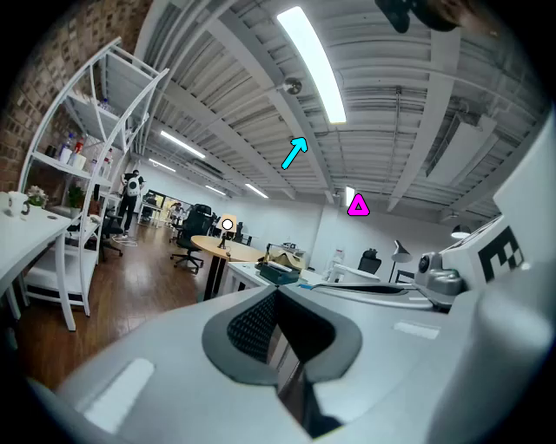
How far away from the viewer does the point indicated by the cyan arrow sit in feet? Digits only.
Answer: 6.4
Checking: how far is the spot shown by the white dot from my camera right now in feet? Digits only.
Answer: 4.1
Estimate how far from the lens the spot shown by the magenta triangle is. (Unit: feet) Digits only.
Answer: 13.4
